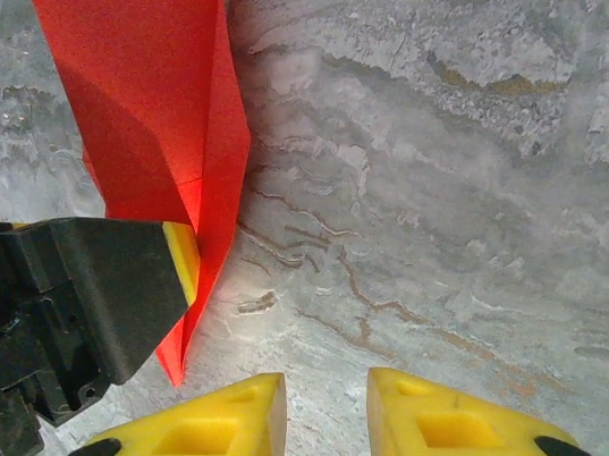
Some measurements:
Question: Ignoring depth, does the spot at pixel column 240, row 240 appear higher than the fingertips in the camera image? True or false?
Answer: true

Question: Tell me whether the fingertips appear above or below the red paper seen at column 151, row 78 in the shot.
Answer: below

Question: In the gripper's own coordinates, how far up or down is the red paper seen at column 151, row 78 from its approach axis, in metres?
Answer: 0.05 m up

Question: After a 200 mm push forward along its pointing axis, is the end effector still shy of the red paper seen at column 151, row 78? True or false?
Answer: false

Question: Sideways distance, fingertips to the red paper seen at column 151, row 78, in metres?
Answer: 0.07 m to the left

